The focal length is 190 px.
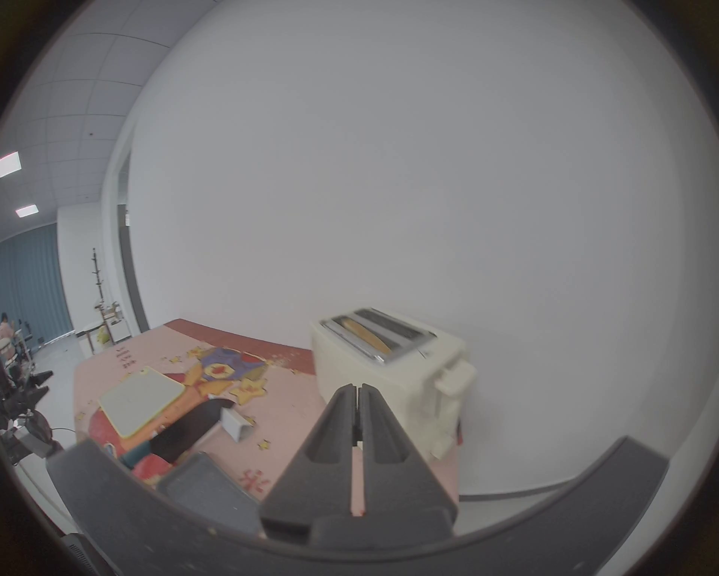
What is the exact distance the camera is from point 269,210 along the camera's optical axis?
1.463 feet

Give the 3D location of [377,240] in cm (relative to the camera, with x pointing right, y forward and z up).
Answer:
(3.6, 38.2, 9.4)

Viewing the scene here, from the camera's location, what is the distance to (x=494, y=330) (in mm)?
344

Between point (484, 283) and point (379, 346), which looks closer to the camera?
point (379, 346)

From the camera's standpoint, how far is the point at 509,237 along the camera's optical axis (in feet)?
0.98

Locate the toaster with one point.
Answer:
[389,368]

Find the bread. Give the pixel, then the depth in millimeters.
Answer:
(363,334), 252 millimeters

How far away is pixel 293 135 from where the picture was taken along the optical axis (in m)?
0.38

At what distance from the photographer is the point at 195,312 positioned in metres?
0.69

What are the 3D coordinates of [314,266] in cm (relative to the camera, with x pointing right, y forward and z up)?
(-10.2, 44.0, 5.0)

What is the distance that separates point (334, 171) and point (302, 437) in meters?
0.50

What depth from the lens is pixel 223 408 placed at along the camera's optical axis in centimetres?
25.9

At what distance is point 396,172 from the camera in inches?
13.29

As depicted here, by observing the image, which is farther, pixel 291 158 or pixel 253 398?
pixel 291 158

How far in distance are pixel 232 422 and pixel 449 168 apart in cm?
58.0

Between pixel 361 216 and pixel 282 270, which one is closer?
pixel 361 216

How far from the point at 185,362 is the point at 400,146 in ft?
2.53

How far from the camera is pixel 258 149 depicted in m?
0.41

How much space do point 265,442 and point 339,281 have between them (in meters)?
0.34
